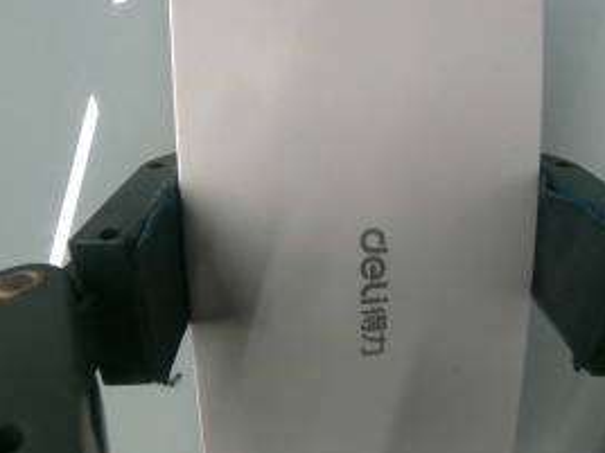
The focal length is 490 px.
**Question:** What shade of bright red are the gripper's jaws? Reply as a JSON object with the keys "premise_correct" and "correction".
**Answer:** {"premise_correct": false, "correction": "The gripper's jaws are not bright red; they are dark, close to black."}

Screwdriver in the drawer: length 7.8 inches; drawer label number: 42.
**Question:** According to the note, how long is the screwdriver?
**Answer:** 7.8 inches

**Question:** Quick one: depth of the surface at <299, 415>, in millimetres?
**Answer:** 100 mm

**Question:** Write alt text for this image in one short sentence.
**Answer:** Dark gripper jaws on either side of a pale object with a deli logo.

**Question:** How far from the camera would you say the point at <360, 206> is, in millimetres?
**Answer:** 92 mm

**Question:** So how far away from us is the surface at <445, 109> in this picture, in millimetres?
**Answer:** 90 mm

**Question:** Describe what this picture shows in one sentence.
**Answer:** A pale, box-like object printed with the deli 得力 logo sits between two dark gripper jaws, above a smooth grey-blue surface with a bright reflection.

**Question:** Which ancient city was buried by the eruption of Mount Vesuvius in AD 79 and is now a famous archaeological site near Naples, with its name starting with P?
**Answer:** Pompeii

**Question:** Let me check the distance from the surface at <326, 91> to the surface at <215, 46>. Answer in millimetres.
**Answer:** 21 mm

